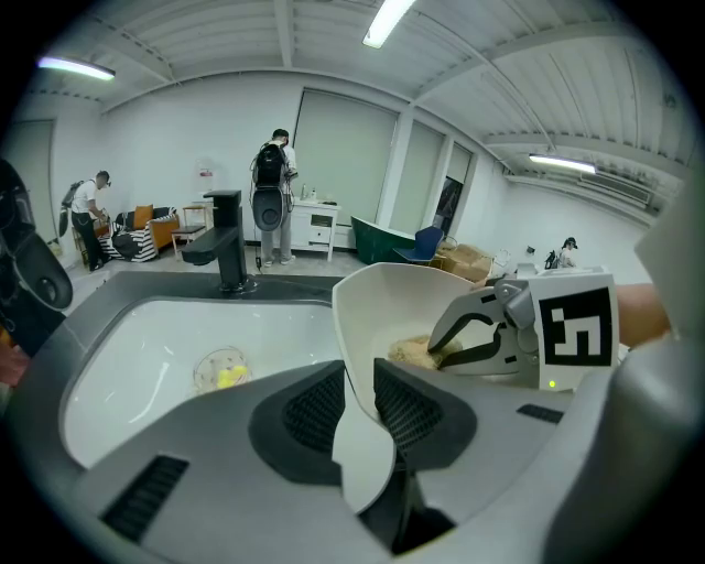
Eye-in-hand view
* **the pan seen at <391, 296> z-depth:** 28 cm
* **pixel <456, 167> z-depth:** 282 cm
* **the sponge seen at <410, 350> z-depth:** 20 cm
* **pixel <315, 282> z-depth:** 38 cm
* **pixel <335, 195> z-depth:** 259 cm
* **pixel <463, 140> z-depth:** 239 cm
